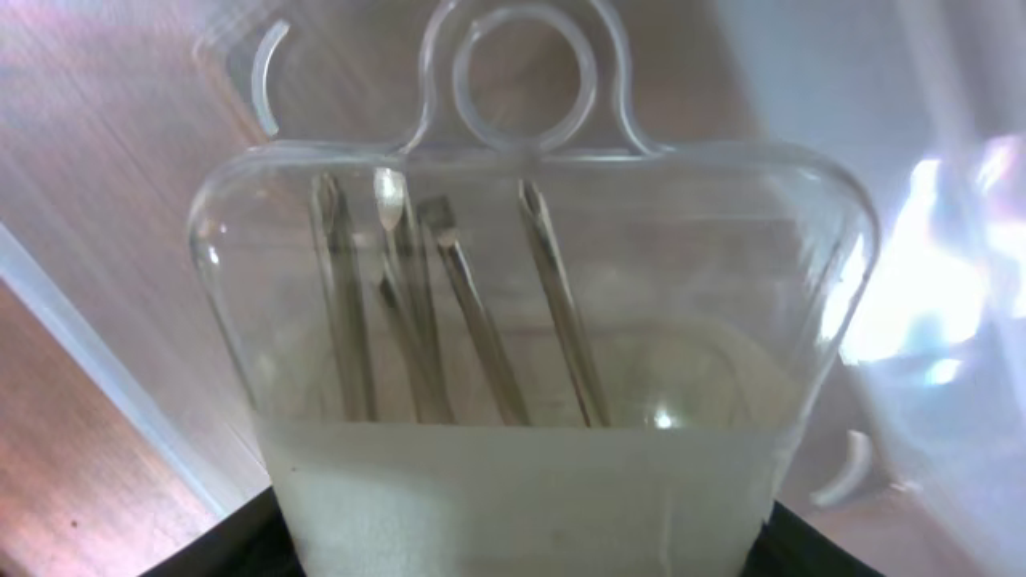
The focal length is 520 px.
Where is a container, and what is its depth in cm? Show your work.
Pixel: (717, 233)
Edge pixels: (206, 287), (863, 287)
Apparent size = 863 - 206 = 657 px
Physical size ≈ 26.6 cm
Distance = focal length · physical size / apparent size = 520 · 26.6 / 657 = 21.1 cm
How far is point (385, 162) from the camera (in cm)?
19.6
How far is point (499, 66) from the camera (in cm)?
18.0
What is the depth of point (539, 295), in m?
0.205
